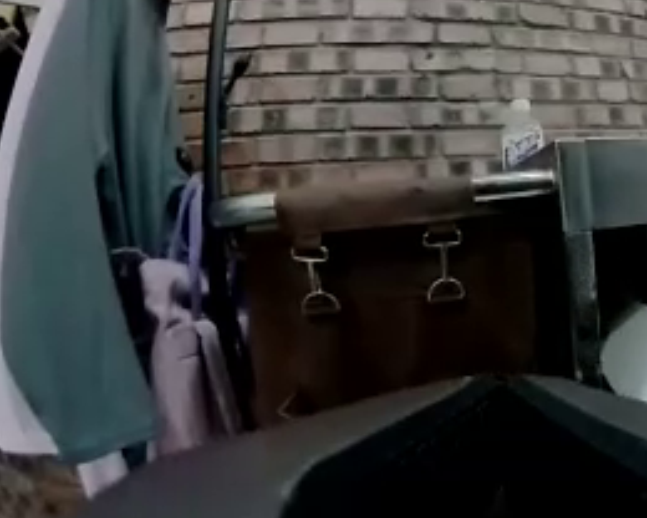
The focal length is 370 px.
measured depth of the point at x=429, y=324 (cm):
30.9
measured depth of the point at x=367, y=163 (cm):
72.3
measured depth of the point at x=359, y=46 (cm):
70.5
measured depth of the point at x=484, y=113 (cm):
66.8
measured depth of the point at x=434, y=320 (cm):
30.8
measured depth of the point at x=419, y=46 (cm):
68.1
